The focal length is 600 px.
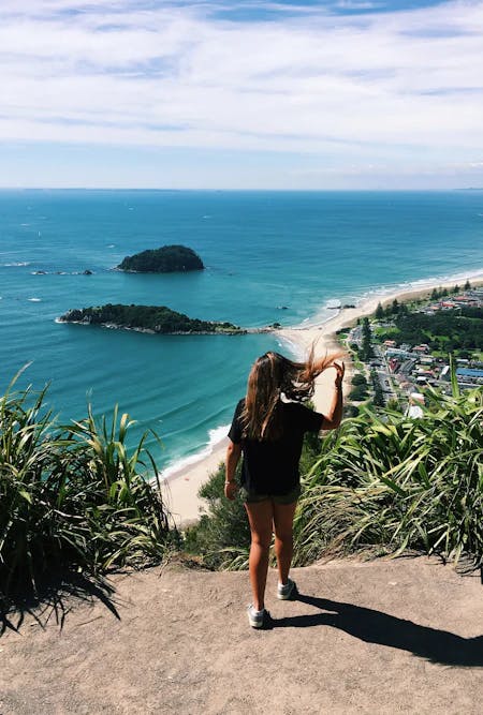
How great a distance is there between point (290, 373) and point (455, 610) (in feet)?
5.01

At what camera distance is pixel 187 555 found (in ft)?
13.0

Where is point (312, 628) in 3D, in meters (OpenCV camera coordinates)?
(0.35, 1.34, 2.96)

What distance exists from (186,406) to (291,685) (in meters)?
34.7

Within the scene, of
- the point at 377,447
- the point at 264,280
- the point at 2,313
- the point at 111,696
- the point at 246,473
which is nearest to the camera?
the point at 111,696

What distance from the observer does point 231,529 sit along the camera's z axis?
7754 millimetres

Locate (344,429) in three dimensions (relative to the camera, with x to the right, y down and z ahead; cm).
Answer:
(79, 56, 465)

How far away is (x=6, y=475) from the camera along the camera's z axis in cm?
345

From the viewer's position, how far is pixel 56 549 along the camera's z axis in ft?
11.7

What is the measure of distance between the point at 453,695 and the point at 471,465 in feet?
4.91

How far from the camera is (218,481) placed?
42.8 feet

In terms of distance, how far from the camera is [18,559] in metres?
3.36

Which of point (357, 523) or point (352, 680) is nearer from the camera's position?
point (352, 680)

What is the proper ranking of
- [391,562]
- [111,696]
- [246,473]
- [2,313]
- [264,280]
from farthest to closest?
[264,280], [2,313], [391,562], [246,473], [111,696]

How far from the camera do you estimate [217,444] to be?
30.2 metres

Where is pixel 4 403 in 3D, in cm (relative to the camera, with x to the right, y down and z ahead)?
(-152, 30, 386)

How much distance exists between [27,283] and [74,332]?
2233 cm

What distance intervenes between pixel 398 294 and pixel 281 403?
2620 inches

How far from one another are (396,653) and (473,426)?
1593 mm

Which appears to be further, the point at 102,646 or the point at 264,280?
the point at 264,280

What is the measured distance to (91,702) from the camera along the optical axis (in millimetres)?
2523

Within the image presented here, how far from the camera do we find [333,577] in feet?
11.3

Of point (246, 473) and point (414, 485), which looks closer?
point (246, 473)
